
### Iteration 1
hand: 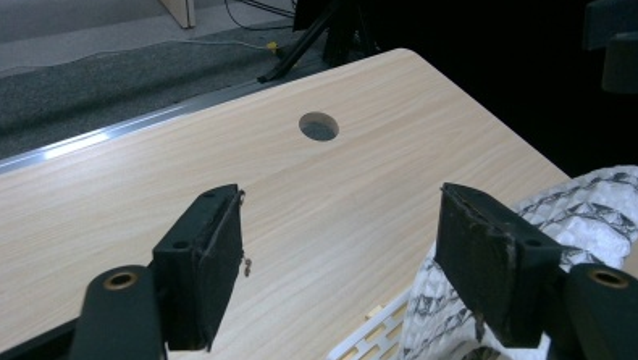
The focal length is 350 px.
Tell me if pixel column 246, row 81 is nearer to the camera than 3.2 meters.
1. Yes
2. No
1
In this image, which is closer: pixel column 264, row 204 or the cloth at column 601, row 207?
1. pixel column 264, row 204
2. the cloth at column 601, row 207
2

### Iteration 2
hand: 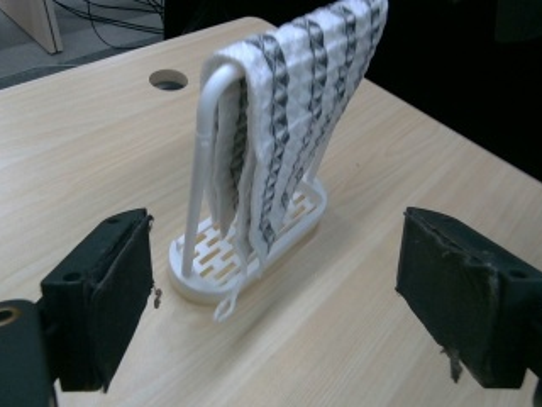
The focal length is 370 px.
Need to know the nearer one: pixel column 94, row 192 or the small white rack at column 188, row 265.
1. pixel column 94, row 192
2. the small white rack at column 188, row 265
2
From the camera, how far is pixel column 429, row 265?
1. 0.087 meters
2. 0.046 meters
1
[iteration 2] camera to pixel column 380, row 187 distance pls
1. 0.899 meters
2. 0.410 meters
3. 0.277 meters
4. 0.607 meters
2
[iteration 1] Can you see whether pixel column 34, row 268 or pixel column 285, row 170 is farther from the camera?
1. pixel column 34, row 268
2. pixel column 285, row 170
2
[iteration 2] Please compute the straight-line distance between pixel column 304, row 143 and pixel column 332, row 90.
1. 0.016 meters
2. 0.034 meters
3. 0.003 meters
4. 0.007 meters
2
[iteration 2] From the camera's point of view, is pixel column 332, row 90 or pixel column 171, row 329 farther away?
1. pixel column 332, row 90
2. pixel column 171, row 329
2
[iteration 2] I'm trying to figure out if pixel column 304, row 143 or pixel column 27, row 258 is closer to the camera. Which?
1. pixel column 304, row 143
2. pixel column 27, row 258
1
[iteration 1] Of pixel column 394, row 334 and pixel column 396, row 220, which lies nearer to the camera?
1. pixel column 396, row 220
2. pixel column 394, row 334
2
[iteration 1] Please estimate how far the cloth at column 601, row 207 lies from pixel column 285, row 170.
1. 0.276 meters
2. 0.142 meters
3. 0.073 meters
1
